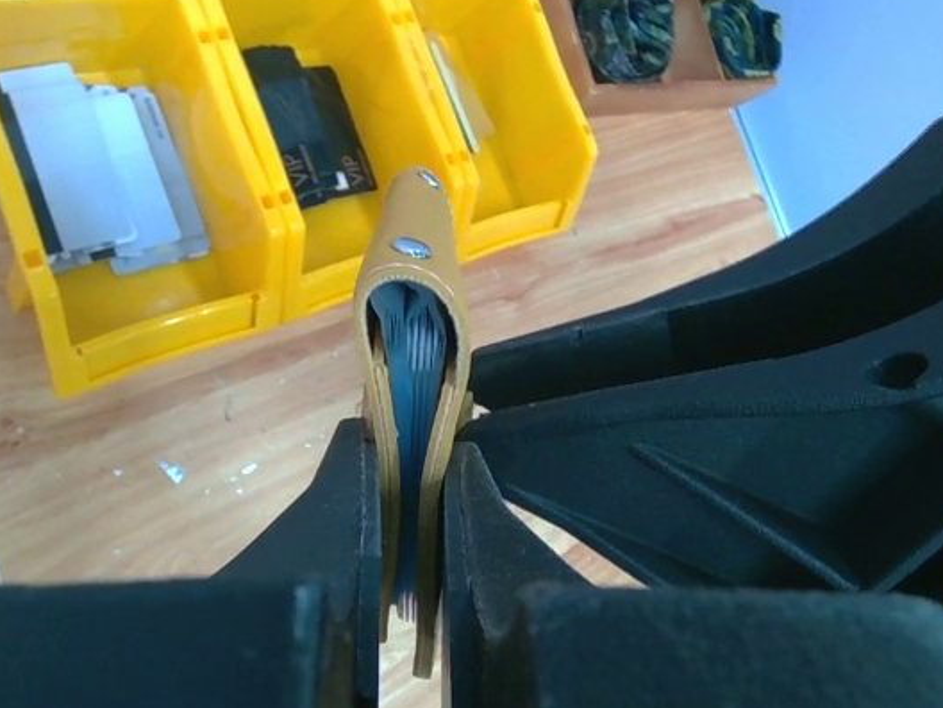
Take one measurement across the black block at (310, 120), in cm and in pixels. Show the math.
Physical size ≈ 10.0 cm
Edges: (282, 45), (339, 197)
Size in the image = √((339 − 282)² + (197 − 45)²) = 162 px
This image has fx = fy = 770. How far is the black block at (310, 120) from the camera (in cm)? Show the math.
Depth = focal length × physical size ÷ size in the image = 770 × 10.0 ÷ 162 = 47.5 cm
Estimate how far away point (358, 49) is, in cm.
47.5
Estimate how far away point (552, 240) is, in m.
0.592
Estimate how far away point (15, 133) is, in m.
0.382
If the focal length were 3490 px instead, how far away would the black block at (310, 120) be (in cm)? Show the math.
Depth = focal length × physical size ÷ size in the image = 3490 × 10.0 ÷ 162 = 215.4 cm
